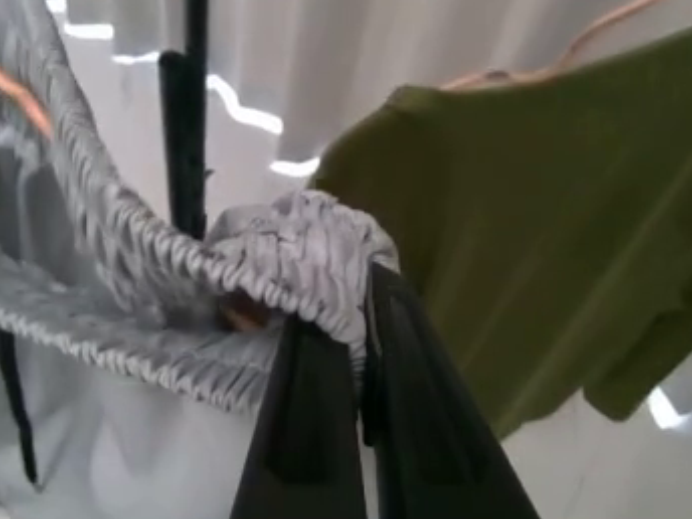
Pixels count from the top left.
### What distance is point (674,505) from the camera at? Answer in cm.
127.1 cm.

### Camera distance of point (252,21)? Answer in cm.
Its depth is about 140.0 cm.

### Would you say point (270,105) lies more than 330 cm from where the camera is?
No.

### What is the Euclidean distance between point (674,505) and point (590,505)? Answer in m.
Roughly 0.183 m in a straight line.

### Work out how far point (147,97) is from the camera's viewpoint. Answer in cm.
161.3 cm from the camera.

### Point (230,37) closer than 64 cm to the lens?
No.

